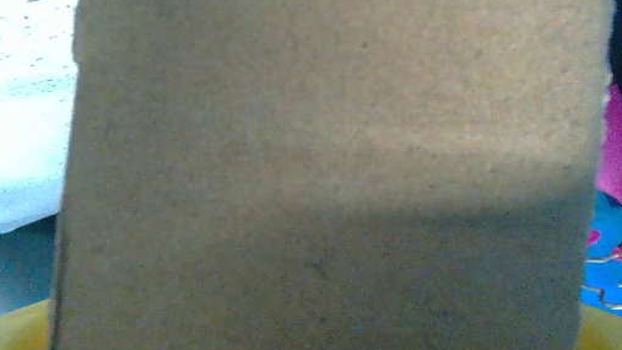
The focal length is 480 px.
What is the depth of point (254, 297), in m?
0.056
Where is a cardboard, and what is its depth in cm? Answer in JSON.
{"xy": [342, 19], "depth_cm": 5.5}
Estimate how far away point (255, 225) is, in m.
0.056
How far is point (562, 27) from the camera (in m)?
0.054
